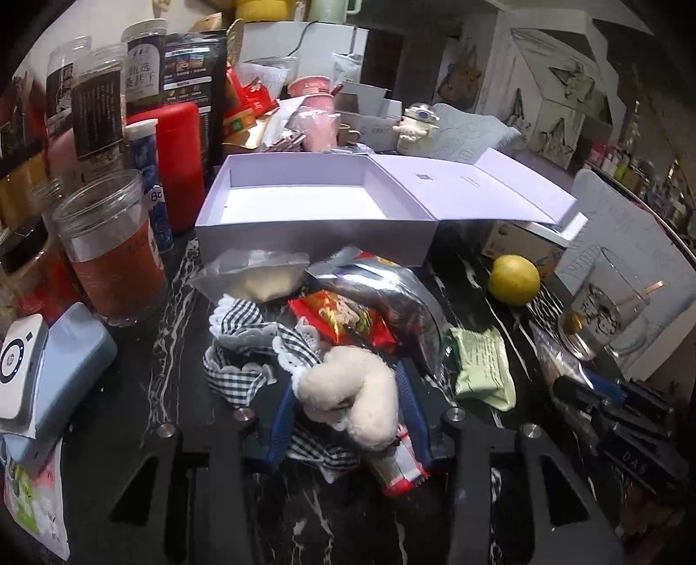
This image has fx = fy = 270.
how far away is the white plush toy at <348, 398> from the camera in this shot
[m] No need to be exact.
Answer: It's about 0.11 m away.
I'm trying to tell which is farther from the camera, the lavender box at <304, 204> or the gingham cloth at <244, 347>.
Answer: The lavender box, I'd say.
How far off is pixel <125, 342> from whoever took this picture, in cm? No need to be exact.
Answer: The camera is 16 cm from pixel <125, 342>.
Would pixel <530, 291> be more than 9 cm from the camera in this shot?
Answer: Yes.
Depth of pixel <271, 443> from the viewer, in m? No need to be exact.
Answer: Around 0.07 m.
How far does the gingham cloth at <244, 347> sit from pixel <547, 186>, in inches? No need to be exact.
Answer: I'd say 18 in.
